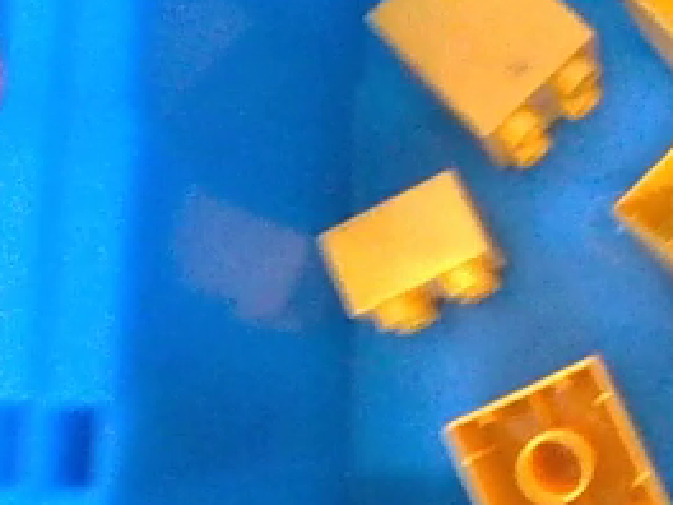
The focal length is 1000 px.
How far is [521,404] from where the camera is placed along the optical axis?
0.611 ft

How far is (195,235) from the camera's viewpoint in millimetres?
161

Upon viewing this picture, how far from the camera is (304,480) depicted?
8.13 inches

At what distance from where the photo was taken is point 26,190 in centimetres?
14.2

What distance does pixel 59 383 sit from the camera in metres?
0.137

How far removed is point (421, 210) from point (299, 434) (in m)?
0.052

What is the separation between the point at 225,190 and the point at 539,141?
0.079m

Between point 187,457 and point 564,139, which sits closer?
point 187,457

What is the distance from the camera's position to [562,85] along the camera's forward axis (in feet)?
0.671

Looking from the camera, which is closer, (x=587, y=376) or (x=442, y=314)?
(x=587, y=376)

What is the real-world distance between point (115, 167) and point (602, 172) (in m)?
0.125

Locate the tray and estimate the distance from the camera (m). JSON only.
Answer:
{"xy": [59, 19], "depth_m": 0.145}

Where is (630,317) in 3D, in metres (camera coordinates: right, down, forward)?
(0.067, 0.015, 0.219)

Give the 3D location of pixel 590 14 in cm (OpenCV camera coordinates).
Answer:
(6.0, -5.7, 23.1)

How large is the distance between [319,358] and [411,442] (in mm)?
34

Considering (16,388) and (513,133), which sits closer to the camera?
(16,388)

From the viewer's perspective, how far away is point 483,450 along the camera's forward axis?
0.187 m

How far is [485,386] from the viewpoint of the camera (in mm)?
227
